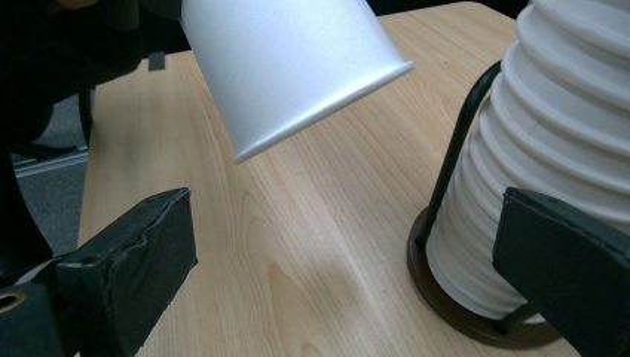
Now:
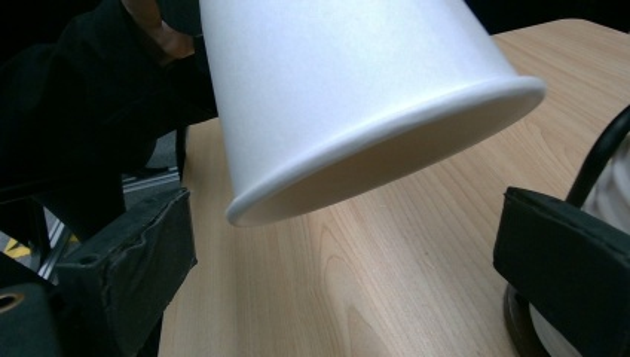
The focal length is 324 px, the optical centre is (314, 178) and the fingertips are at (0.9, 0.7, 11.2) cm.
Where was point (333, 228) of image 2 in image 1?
[255, 192]
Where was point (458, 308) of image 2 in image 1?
[369, 256]
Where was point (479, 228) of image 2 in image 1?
[389, 186]
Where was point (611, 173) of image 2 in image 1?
[478, 123]
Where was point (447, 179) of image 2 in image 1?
[363, 142]
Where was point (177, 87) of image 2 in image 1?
[72, 37]
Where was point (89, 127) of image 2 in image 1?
out of view
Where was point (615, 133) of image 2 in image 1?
[481, 88]
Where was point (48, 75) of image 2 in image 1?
out of view
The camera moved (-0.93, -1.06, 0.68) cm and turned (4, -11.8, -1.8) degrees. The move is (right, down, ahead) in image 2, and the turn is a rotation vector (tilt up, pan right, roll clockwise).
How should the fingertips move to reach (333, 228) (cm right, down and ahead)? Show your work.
Same point in image 1: (255, 192)
Lens distortion: small
Without the rotation = (255, 192) rotated by (-4, 11.8, 1.8) degrees = (321, 214)
Parallax in y = 214 - 228 = -14 px
Pixels from centre = 214 - 178 = 36 px
Depth = (focal length × move down - pixels from centre × move ahead) / parallax = (324 × (-1.06) - 36 × 0.68) / (-14) = (-343.44 - 24.48) / (-14) = -367.92 / (-14) = 26.3 cm
Right of the camera = (x - centre x) × depth / focal length = (333 - 314) × 26.3 / 324 = 1.5 cm
Down from the camera = (y - centre y) × depth / focal length = (228 - 178) × 26.3 / 324 = 4.1 cm
Offset = (right, down, depth) - fingertips = (1.5, 4.1, 26.3) - (0.9, 0.7, 11.2) = (0.6, 3.4, 15.1) cm
If I closed now, would that point be between the fingertips? no
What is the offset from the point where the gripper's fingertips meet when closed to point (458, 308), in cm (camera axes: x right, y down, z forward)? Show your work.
Same point in image 1: (369, 256)
Lens distortion: small, but there's too little parallax to triangulate reliably
Estimated depth ≈ 20.2 cm
Right of the camera = (x - centre x) × depth / focal length = (458 - 314) × 20.2 / 324 = 9.0 cm
Down from the camera = (y - centre y) × depth / focal length = (308 - 178) × 20.2 / 324 = 8.1 cm
Offset = (right, down, depth) - fingertips = (9.0, 8.1, 20.2) - (0.9, 0.7, 11.2) = (8.1, 7.4, 9.0) cm
If I closed now, would that point be between the fingertips? no
